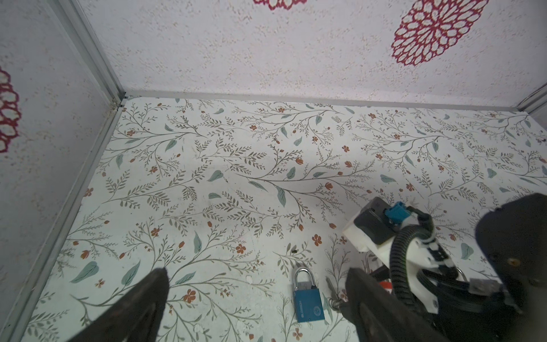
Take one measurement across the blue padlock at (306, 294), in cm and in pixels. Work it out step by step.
Real size ~ 3.6 cm
Edges: (294, 296), (319, 292)
Apparent size = sqrt((319 - 294)**2 + (296 - 292)**2) = 25 px
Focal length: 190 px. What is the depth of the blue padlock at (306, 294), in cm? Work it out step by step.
Depth = focal length * real size / apparent size = 190 * 3.6 / 25 = 27.4 cm
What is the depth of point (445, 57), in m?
0.48
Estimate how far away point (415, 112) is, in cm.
51.9
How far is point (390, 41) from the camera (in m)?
0.44
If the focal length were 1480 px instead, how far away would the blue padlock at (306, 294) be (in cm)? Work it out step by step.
Depth = focal length * real size / apparent size = 1480 * 3.6 / 25 = 213.1 cm
